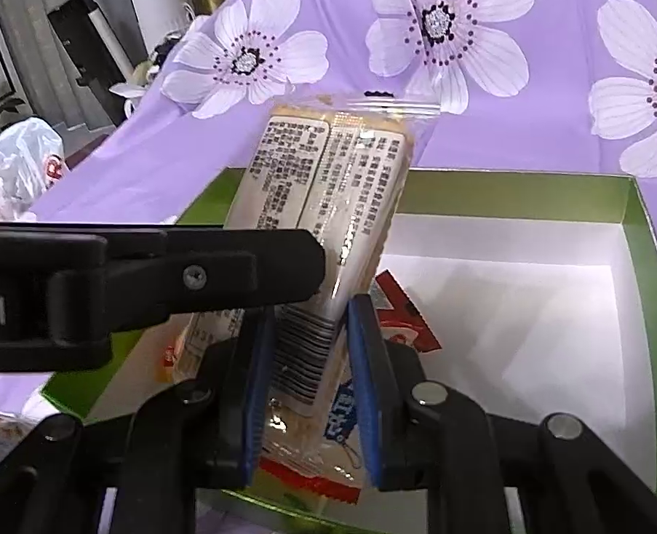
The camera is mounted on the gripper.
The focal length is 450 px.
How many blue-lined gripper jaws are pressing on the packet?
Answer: Two jaws
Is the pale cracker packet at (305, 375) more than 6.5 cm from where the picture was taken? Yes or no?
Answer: yes
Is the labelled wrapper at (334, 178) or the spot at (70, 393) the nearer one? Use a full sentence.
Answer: From the camera's viewpoint, the closer of the labelled wrapper at (334, 178) and the spot at (70, 393) is the labelled wrapper at (334, 178).
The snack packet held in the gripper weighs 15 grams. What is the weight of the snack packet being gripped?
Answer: 15 grams
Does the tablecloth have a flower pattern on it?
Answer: Yes, it is printed with large flowers.
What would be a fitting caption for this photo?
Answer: Robot gripper holding a packaged snack
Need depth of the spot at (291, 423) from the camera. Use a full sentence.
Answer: The spot at (291, 423) lies at roughly 12 cm from the camera.
